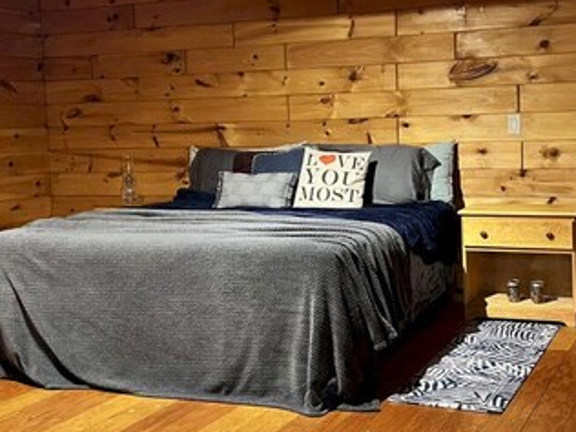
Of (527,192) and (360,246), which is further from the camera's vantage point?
(527,192)

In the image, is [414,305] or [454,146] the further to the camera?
[454,146]

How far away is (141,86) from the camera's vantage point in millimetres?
5552

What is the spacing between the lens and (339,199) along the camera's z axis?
4.38 metres

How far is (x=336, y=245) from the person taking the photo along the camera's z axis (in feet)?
10.5

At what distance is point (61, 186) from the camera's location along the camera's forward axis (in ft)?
19.3

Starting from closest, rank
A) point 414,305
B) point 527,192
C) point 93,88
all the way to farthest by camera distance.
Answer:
1. point 414,305
2. point 527,192
3. point 93,88

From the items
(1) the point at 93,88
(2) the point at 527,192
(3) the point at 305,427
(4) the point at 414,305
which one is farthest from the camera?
(1) the point at 93,88

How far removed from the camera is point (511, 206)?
4.45 metres

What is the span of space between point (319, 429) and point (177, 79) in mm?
3006

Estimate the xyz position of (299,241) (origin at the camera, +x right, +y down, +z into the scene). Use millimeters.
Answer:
(47, 94, 3232)

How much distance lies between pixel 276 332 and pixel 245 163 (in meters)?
1.96

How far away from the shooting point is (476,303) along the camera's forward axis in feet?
14.8

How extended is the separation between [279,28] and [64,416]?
270 cm

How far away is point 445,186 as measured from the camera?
4.59m

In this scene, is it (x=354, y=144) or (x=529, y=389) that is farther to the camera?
(x=354, y=144)

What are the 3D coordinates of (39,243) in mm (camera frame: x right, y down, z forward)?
(-1004, 108, 3622)

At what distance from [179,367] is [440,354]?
3.82 feet

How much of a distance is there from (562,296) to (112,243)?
94.9 inches

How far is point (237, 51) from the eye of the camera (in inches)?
206

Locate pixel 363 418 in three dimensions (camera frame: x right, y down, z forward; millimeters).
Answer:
(272, 717, 3083)

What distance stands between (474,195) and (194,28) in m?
2.02

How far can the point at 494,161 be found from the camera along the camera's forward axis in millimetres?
4636
